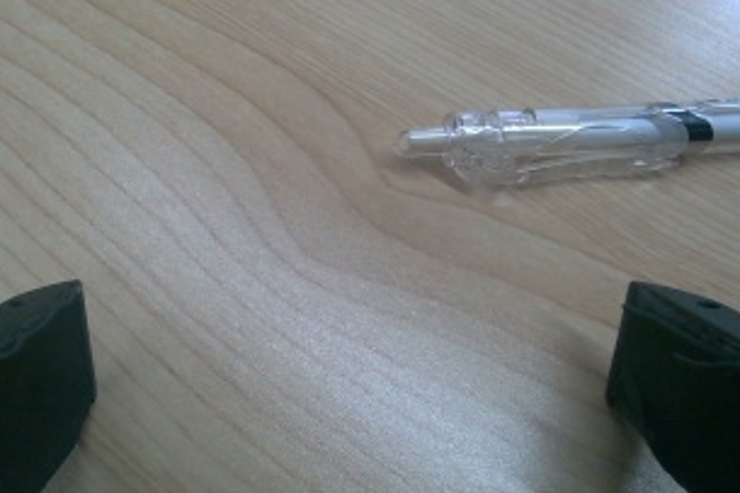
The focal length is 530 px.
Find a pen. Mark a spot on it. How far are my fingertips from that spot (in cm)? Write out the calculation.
Where the fingertips would meet: at (343, 309), depth ≈ 11.2 cm
Pen: at (615, 144), depth ≈ 11.2 cm
Ahead = object depth - fingertip depth = 11.2 - 11.2 = 0.0 cm
Right of the fingertips ≈ 5.8 cm
Down from the fingertips ≈ -3.5 cm
Total distance = sqrt(ahead^2 + right^2 + down^2) = sqrt(0.0^2 + 5.8^2 + (-3.5)^2) = 6.8 cm
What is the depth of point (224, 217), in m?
0.112
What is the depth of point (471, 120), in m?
0.114
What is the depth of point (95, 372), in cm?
9.8
